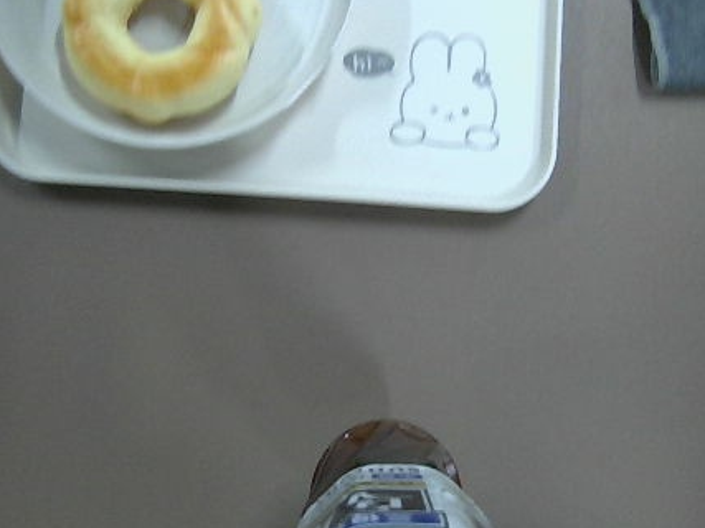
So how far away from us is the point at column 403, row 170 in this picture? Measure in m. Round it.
0.42 m or so.
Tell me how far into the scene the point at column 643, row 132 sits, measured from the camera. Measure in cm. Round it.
43 cm.
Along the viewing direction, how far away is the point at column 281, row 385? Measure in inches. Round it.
The camera is 16 in from the point at column 281, row 385.
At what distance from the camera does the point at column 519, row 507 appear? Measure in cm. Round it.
It's roughly 40 cm from the lens.
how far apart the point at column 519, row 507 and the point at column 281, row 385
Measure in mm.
My estimate is 142 mm.
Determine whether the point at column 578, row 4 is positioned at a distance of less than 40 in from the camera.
Yes.
